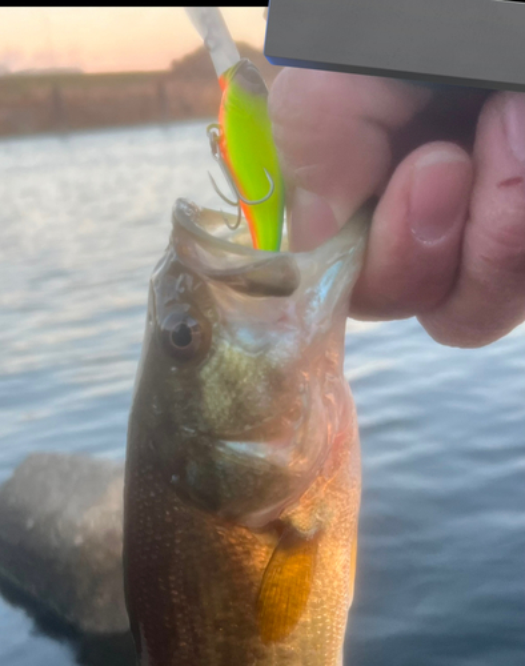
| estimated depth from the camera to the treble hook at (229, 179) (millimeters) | 270 |
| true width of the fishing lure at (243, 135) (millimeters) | 15 |
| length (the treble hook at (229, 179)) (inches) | 1.0 |
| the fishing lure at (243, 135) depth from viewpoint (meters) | 0.268 |
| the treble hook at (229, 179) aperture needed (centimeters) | 1.4 |
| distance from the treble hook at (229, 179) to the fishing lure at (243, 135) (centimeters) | 1.2 |
